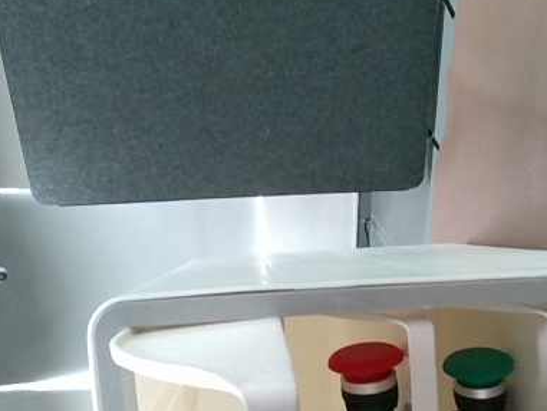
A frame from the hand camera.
From where the camera is, is the spot at (470, 137) the more distant one compared to the spot at (477, 296)? Yes or no? yes
Hey, which is nearer the camera, the spot at (488, 201) or the spot at (78, 164)? spot at (488, 201)
For this image, determine the depth of the spot at (513, 354). Use millimeters. Digits only. 287
Can you tell how far the spot at (139, 196) is from the camera (millimeters)? Digits only. 2734
how far between the spot at (139, 196) and the spot at (470, 137)
Use millimeters. Digits only. 2321
The spot at (78, 164) from the spot at (488, 201), distance (millimeters)? Digits only. 2406
